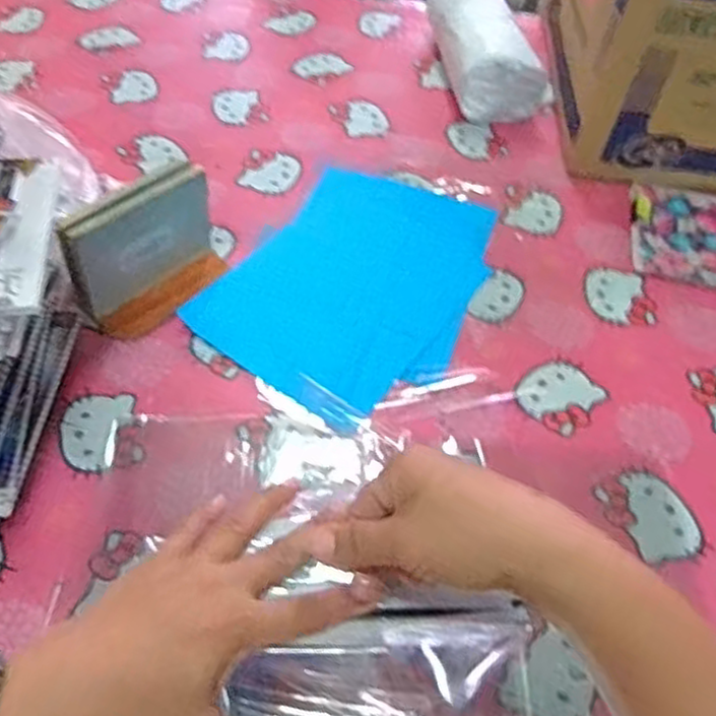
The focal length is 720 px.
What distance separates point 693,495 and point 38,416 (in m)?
0.570

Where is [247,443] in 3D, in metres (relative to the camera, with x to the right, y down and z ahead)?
(-0.100, 0.076, 0.647)

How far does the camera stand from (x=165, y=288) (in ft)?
2.397

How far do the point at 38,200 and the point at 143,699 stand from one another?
343 millimetres

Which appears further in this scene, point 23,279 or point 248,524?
point 23,279

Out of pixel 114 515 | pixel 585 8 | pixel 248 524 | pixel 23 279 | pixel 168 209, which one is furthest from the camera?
pixel 585 8

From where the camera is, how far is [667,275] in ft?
2.671

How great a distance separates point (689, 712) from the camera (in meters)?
0.268

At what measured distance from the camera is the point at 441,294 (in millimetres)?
758

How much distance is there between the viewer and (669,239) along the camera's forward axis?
0.837 meters

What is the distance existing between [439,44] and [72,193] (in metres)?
0.616

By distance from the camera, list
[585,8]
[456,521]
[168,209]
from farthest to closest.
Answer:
1. [585,8]
2. [168,209]
3. [456,521]

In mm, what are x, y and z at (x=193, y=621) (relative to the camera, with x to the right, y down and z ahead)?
(-76, 121, 337)

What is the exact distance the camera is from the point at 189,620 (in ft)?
1.103

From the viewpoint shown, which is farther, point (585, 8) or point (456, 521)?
point (585, 8)

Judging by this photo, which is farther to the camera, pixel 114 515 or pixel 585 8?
pixel 585 8

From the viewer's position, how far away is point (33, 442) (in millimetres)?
582

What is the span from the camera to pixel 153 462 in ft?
2.062

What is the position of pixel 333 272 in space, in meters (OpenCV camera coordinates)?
(-0.026, -0.091, 0.758)

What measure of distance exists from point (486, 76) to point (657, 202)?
0.257 m

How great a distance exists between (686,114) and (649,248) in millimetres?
156

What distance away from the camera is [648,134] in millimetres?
848
